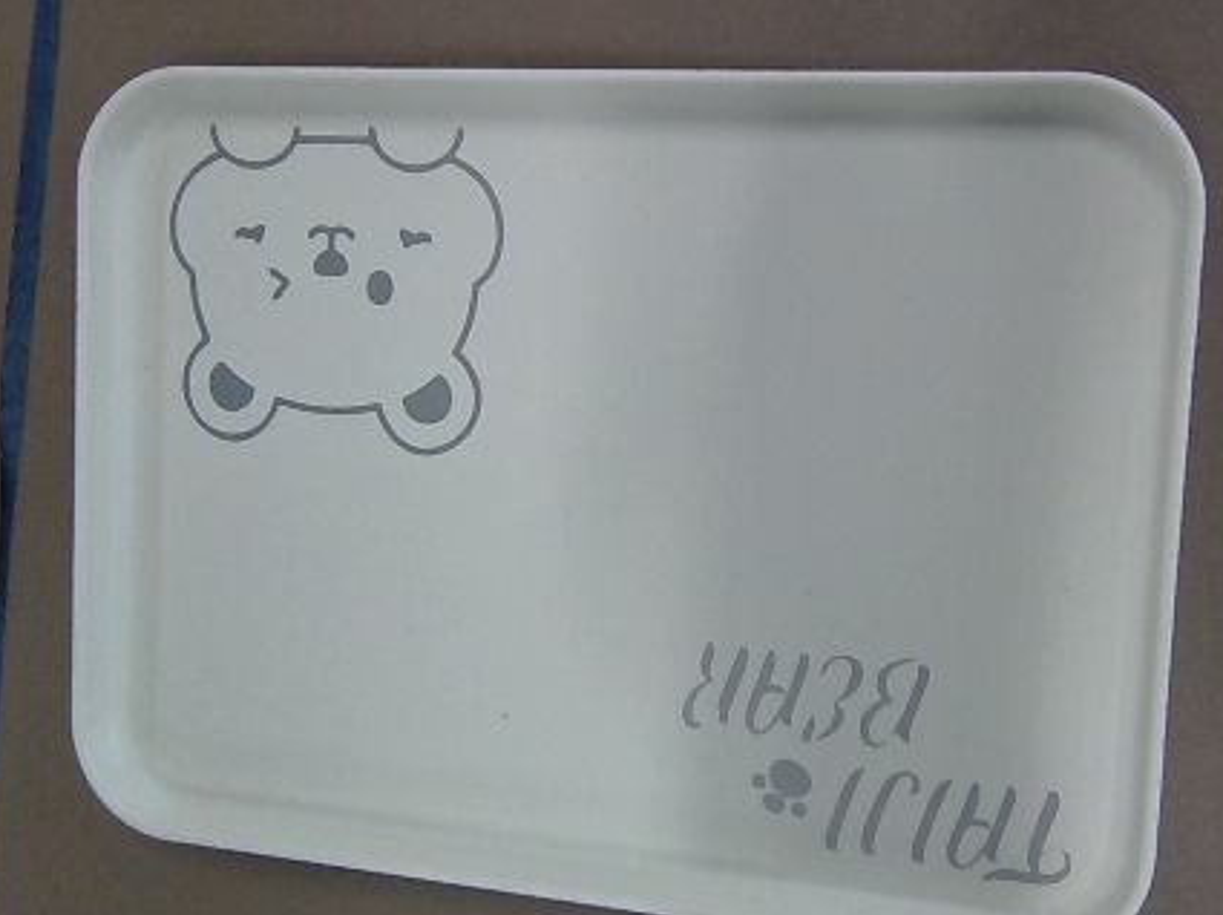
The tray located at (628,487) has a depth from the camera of 36.2 centimeters.
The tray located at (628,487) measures 30.9 centimeters across.
